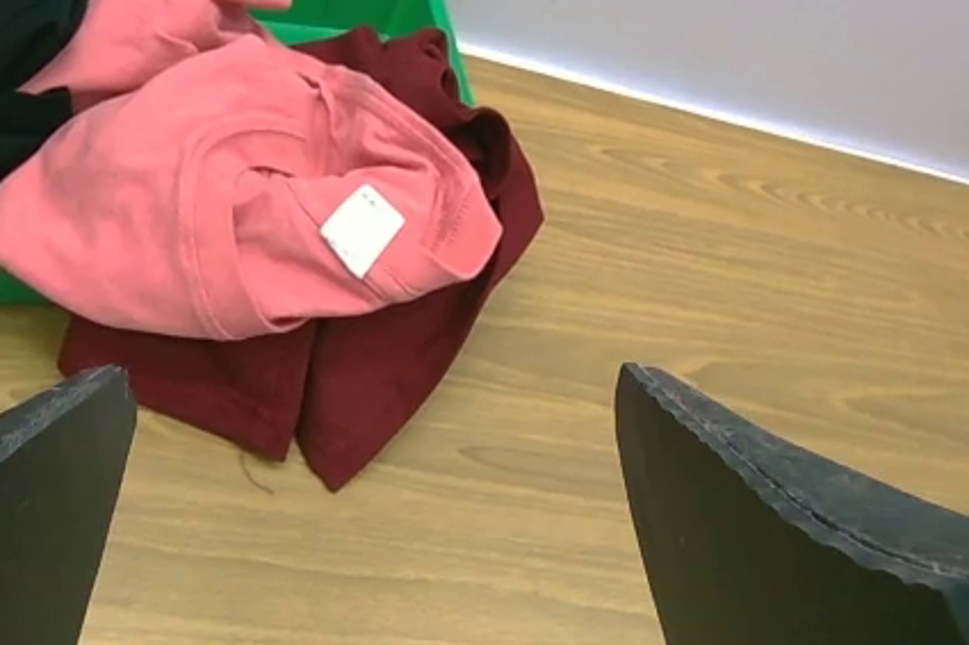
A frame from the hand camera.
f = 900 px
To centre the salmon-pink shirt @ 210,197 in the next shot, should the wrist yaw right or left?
left
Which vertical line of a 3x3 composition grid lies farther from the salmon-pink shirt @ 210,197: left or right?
right
